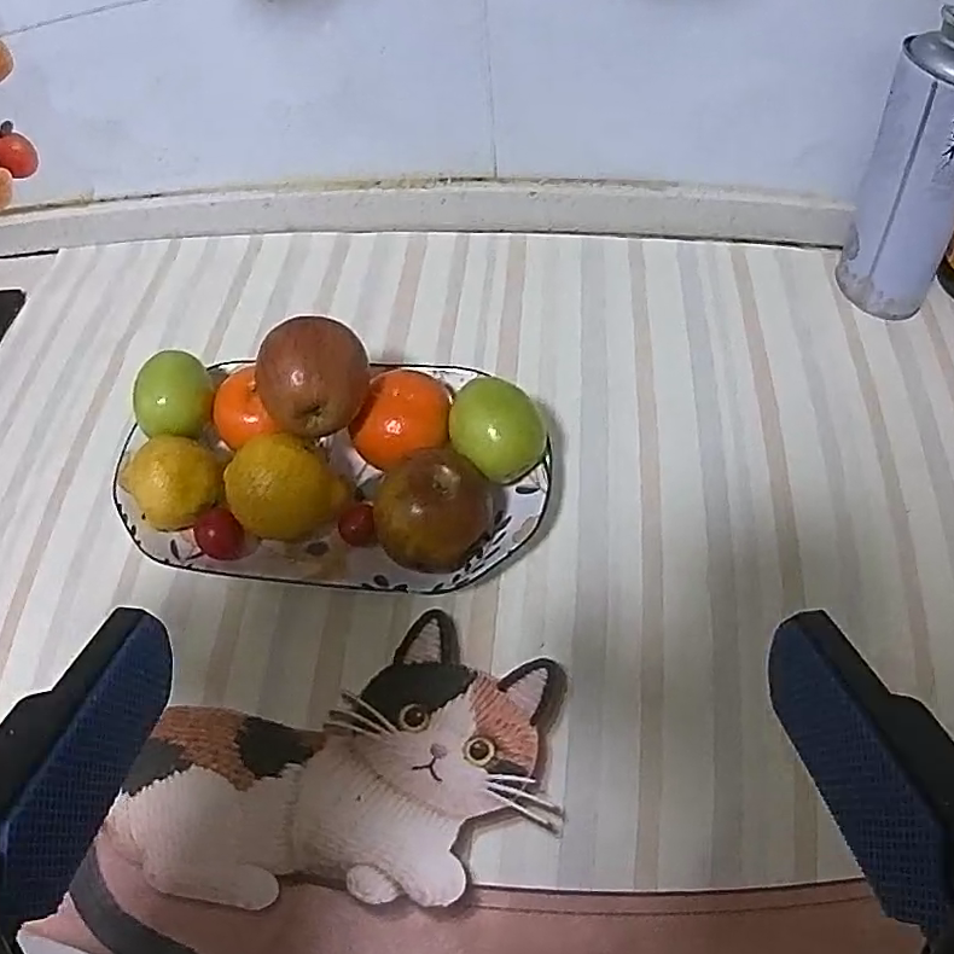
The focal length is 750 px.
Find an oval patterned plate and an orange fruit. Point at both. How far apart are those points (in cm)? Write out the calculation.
Oval patterned plate: at (327, 563), depth ≈ 42.5 cm
Orange fruit: at (408, 409), depth ≈ 43.4 cm
Gap in the image plane ≈ 10.1 cm
Depth gap = 43.4 − 42.5 = 0.9 cm
Distance = √(gap in the image plane² + depth gap²) = √(10.1² + 0.9²) = 10.1 cm
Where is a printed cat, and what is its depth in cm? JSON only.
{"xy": [233, 802], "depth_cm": 34.9}
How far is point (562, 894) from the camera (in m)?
0.31
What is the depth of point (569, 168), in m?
0.57
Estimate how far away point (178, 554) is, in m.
0.42
